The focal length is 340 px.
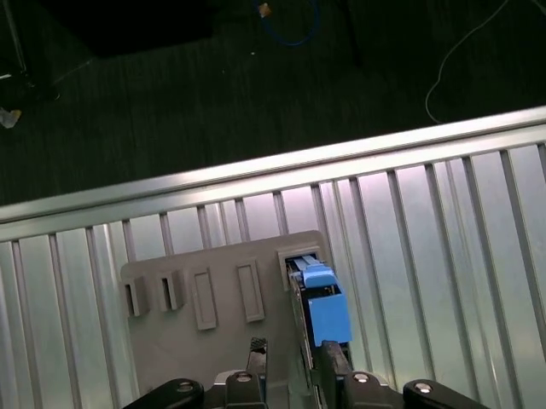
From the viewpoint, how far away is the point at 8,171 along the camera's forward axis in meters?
1.172

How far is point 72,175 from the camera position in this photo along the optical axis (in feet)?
3.812

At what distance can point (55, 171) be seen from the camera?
116.5 cm

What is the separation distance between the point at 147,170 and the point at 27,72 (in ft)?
1.602

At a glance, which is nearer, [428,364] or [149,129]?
[428,364]

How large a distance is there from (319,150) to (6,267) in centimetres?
34.6

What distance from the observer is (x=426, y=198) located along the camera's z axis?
345 mm

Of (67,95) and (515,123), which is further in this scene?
(67,95)

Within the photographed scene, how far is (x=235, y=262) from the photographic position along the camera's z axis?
1.095 feet

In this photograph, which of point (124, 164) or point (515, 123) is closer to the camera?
point (515, 123)

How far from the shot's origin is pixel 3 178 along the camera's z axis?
3.838ft

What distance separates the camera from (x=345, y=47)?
46.54 inches

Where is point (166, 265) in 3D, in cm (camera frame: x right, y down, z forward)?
(-10.6, 5.7, 33.6)

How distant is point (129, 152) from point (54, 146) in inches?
10.69

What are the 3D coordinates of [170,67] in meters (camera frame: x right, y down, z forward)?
(-0.361, -0.494, 1.172)

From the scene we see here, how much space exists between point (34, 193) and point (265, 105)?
863 mm

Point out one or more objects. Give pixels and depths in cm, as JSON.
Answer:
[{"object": "holder plate", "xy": [214, 342], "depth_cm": 33.2}]

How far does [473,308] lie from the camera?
0.338 meters
